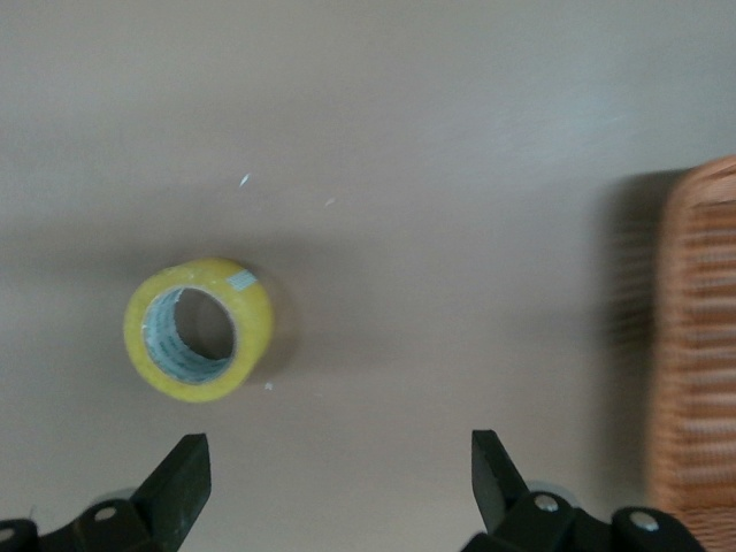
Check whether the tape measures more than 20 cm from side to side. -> No
